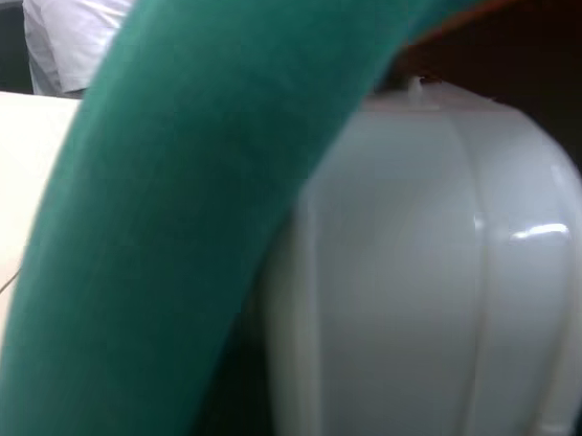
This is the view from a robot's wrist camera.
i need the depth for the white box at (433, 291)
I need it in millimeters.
61

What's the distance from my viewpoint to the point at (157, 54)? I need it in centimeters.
5.0

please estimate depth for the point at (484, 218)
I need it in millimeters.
70

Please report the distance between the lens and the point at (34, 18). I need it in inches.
33.4

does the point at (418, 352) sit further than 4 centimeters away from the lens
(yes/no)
Yes.

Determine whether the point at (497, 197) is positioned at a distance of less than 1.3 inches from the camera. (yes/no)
No.

